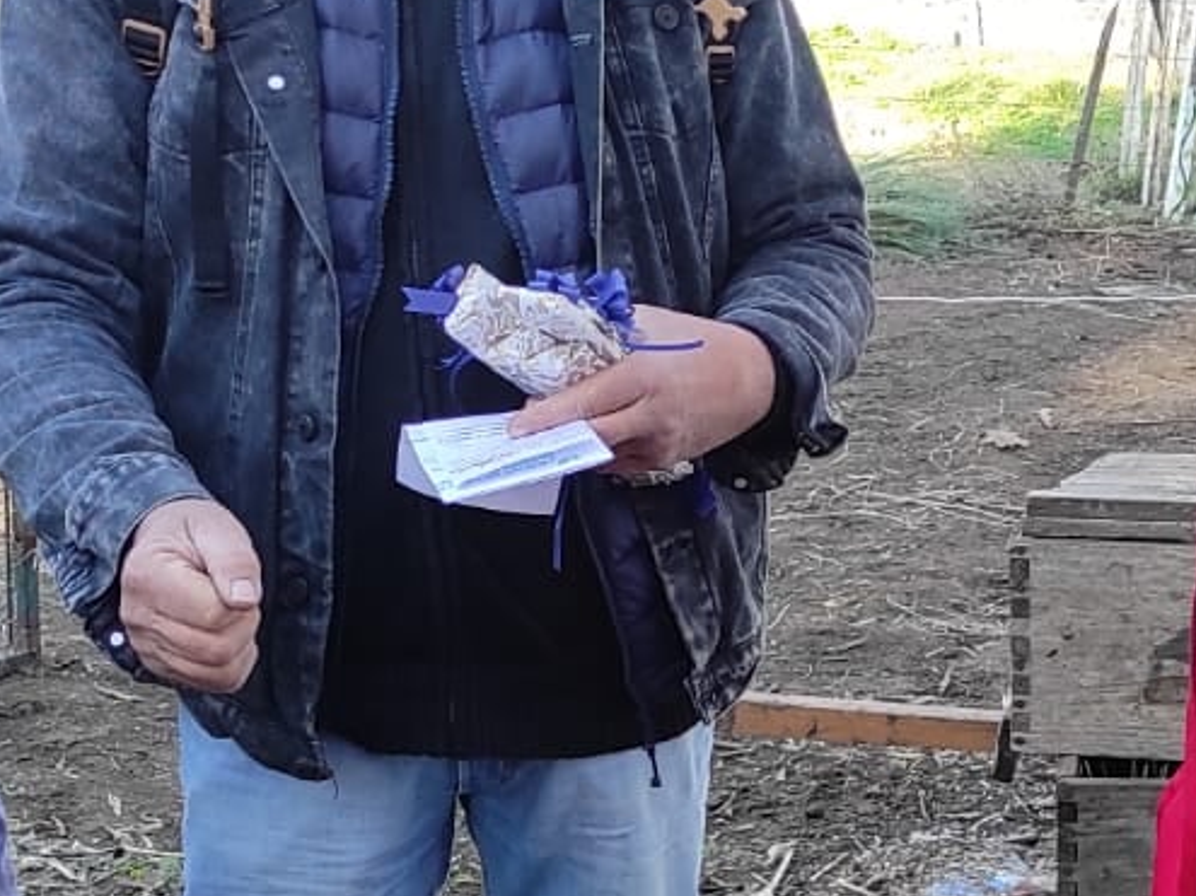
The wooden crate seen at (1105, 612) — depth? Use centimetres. 279 cm
